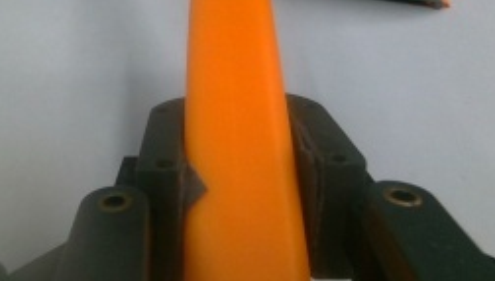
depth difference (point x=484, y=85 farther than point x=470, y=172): 3 cm.
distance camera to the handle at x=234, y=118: 8 cm.
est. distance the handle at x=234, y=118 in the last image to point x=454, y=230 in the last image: 4 cm.
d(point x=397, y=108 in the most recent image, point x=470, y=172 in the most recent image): 4 cm.
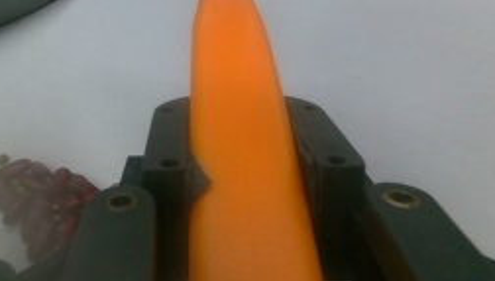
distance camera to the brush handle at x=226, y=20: 9 cm.
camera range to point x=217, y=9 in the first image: 10 cm.
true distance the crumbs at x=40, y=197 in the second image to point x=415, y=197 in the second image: 14 cm.
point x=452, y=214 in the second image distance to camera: 16 cm.
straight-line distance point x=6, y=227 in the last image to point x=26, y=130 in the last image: 5 cm.
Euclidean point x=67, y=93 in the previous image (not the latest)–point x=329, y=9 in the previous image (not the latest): 14 cm.
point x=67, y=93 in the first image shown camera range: 16 cm.
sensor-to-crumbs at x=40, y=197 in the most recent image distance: 16 cm.
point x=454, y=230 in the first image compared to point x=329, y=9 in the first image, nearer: Point x=454, y=230 in the first image.
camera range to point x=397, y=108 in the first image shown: 19 cm.
